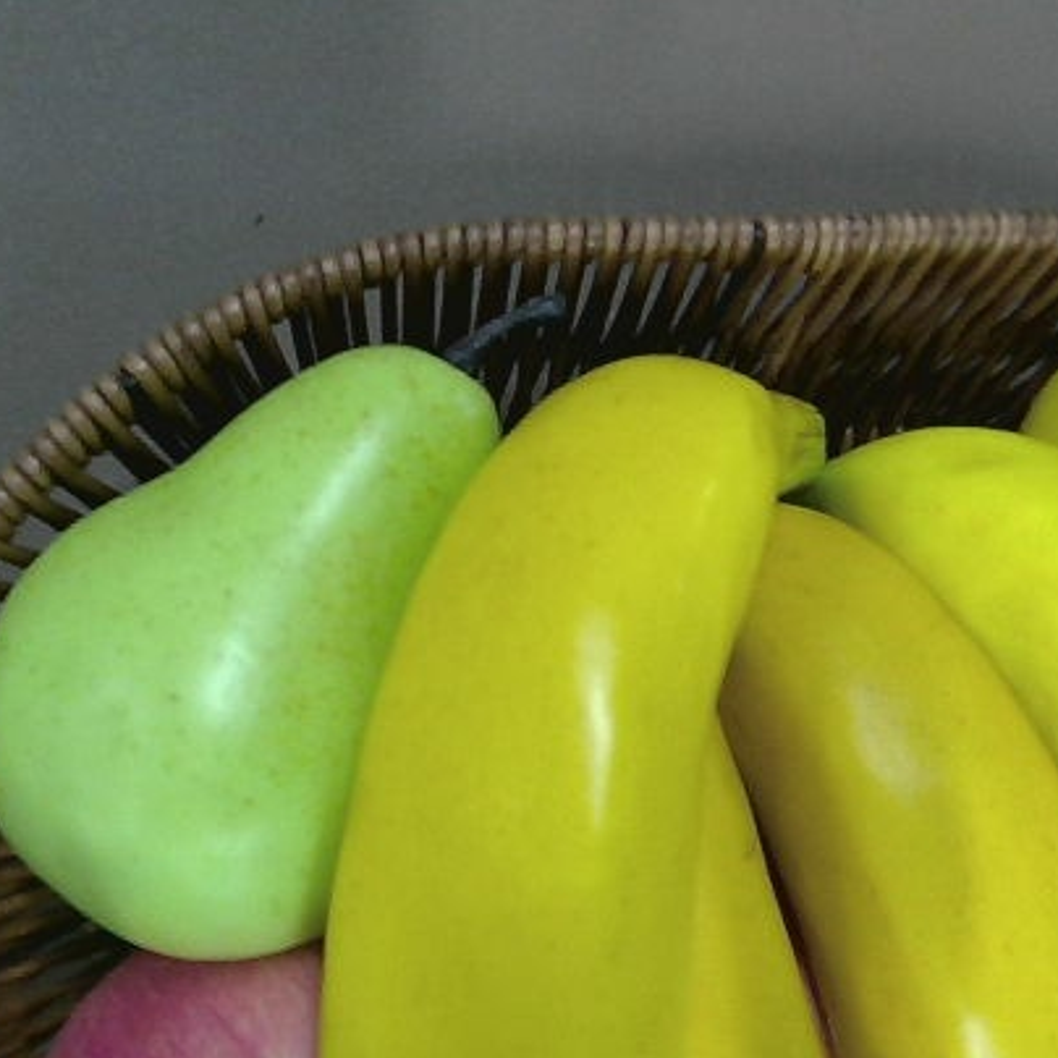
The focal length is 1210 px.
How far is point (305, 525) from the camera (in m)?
0.158
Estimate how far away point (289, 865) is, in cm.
15.2
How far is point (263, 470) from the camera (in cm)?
16.1
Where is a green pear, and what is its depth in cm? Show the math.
Location: (184, 658)
Endpoints: (105, 925), (300, 374)
Span in the image = sqrt((300 - 105)**2 + (925 - 374)**2) = 584 px
True span ~ 7.9 cm
Distance from the camera = focal length * true span / span in the image = 1210 * 7.9 / 584 = 16.4 cm
